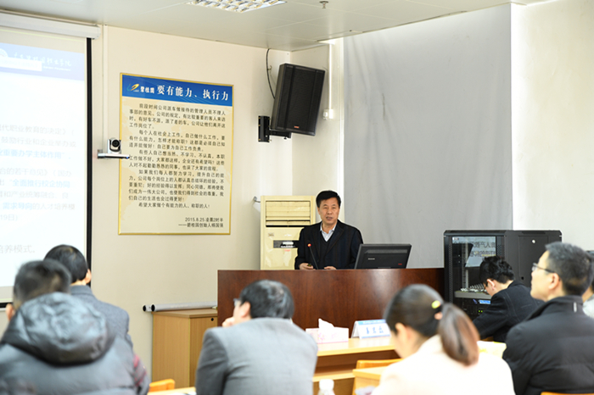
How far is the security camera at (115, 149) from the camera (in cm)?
971.7
